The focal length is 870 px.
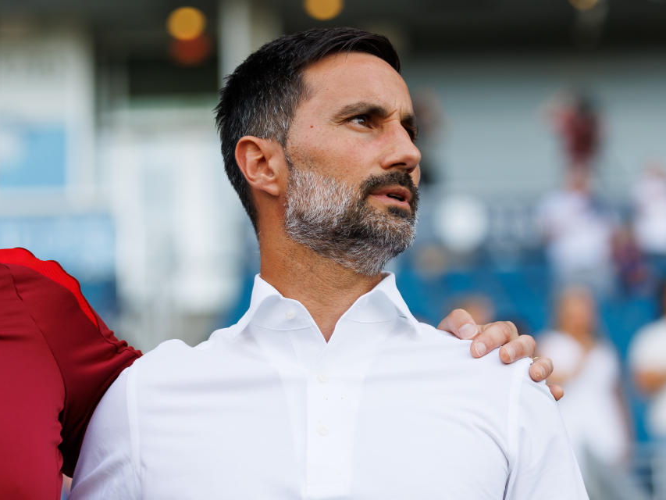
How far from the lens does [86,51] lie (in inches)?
409

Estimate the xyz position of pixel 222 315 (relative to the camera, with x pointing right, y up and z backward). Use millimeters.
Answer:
(-1063, -629, -8424)

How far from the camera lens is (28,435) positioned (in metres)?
1.46

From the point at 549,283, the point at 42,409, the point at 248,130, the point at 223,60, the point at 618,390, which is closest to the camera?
the point at 42,409

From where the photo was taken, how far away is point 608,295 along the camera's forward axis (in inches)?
291

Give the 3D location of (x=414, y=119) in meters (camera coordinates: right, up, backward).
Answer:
(0.19, 0.31, -2.04)

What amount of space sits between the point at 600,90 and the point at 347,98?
943 cm

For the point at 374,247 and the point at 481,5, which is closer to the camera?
the point at 374,247

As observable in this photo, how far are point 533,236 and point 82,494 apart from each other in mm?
6378

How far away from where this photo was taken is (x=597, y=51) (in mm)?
10657

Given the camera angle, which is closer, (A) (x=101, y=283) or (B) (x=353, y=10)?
(A) (x=101, y=283)

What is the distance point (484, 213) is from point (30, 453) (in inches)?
259

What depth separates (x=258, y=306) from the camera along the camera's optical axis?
71.6 inches

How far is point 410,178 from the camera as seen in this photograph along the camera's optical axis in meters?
1.90

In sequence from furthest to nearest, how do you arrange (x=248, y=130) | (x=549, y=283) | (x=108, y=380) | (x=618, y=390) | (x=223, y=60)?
(x=223, y=60)
(x=549, y=283)
(x=618, y=390)
(x=248, y=130)
(x=108, y=380)

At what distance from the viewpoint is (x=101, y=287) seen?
7.93 meters

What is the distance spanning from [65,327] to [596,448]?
409 cm

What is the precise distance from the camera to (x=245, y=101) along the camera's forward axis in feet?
7.10

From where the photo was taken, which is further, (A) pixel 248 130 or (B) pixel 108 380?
(A) pixel 248 130

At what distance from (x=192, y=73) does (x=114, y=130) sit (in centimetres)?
117

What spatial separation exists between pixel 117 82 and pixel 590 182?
18.9ft

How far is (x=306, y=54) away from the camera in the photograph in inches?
80.1

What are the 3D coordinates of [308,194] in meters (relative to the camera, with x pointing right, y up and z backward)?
(-0.06, 0.12, -1.93)
